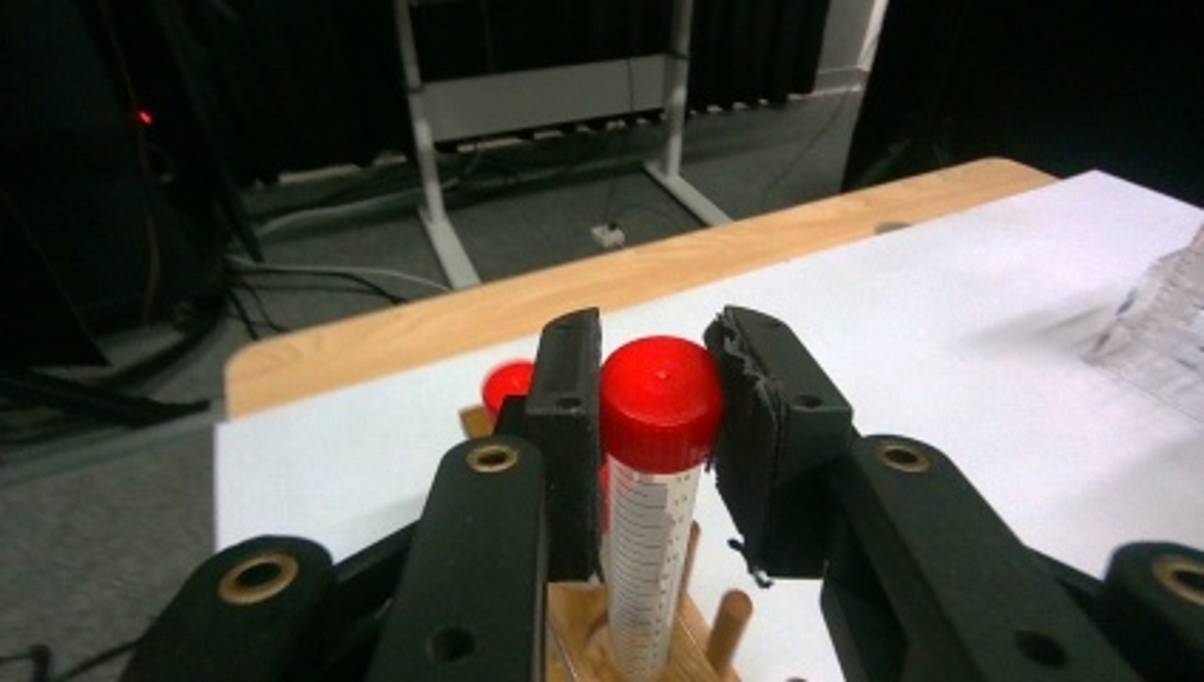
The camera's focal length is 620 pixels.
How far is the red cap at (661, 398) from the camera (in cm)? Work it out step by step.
Actual size ≈ 2.1 cm
Edge pixels: (661, 336), (661, 473)
Size in pixels = 473 - 336 = 137 px
Distance from the camera = focal length × actual size / size in pixels = 620 × 2.1 / 137 = 9.5 cm
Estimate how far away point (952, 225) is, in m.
0.530
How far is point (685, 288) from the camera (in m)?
0.484
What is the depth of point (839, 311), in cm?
43.1
